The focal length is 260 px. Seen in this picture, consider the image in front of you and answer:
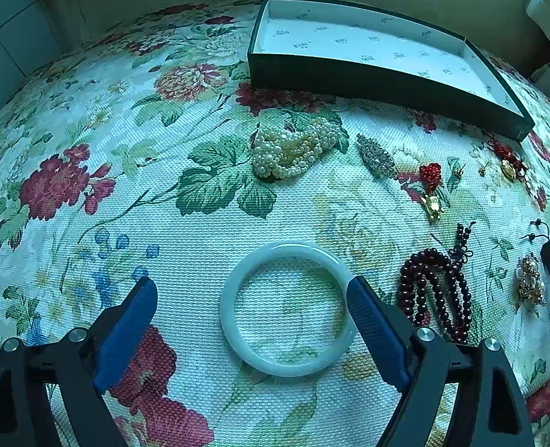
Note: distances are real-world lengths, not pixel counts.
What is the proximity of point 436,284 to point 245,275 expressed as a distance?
0.357 ft

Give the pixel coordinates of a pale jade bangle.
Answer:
(228,311)

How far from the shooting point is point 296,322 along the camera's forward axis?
0.417 feet

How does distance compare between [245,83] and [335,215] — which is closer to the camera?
[335,215]

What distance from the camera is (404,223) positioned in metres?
0.15

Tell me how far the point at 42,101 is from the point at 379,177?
1.339ft

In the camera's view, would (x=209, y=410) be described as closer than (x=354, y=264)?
Yes

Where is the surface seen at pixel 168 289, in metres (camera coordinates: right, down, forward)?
(-0.057, 0.037, 0.132)

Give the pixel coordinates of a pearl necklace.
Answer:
(291, 150)

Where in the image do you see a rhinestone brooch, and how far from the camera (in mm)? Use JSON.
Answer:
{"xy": [376, 157], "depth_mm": 166}

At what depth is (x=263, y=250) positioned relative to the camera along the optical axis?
0.457 ft

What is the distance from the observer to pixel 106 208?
6.00 inches

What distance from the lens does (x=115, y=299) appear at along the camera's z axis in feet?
0.41

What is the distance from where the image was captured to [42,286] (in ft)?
0.40

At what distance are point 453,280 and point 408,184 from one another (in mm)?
73

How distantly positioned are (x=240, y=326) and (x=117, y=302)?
2.81 inches

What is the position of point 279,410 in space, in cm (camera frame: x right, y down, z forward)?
(0.4, 9.2, 10.6)

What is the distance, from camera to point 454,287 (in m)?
0.13

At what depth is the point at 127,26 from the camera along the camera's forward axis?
1.157ft

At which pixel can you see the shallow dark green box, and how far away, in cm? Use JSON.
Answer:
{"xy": [381, 81], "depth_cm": 18.5}

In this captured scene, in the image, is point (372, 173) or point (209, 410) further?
point (372, 173)
